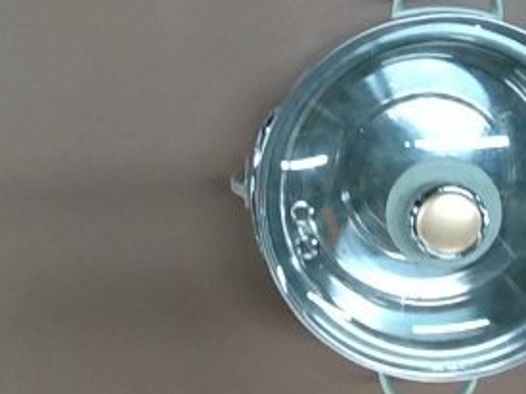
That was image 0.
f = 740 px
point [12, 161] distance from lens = 0.64 metres
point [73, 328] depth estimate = 0.66 metres
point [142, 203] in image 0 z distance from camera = 0.63 metres
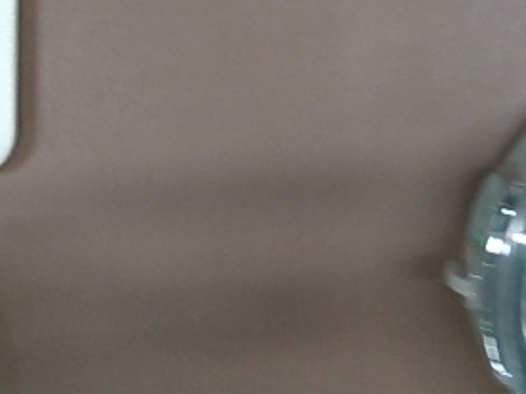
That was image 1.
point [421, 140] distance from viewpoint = 0.48 metres
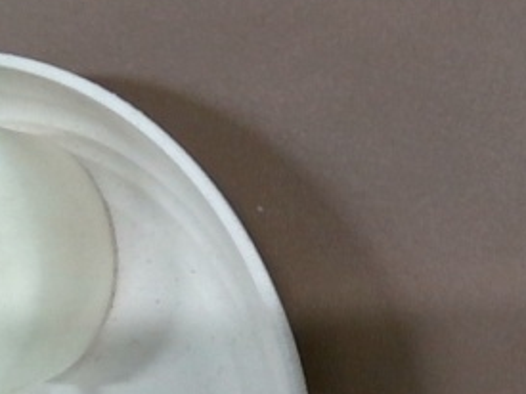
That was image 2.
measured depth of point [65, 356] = 0.18 metres
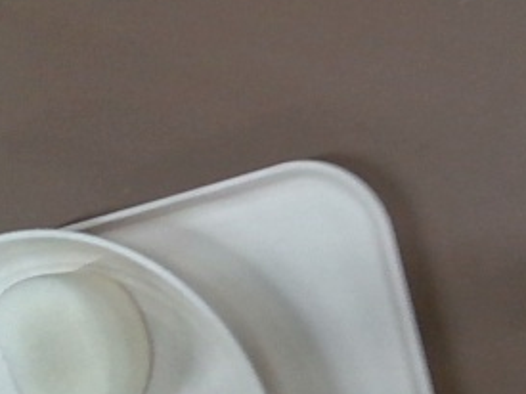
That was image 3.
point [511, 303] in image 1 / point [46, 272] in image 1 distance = 0.34 metres
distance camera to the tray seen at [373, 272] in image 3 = 0.28 metres
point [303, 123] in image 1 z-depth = 0.49 metres
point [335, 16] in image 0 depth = 0.59 metres
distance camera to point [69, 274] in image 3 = 0.31 metres
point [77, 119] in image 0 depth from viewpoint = 0.63 metres
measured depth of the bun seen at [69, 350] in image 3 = 0.29 metres
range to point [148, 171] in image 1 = 0.53 metres
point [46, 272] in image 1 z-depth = 0.56 metres
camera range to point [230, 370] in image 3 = 0.30 metres
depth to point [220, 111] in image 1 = 0.51 metres
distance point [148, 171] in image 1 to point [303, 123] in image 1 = 0.11 metres
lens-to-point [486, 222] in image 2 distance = 0.16 metres
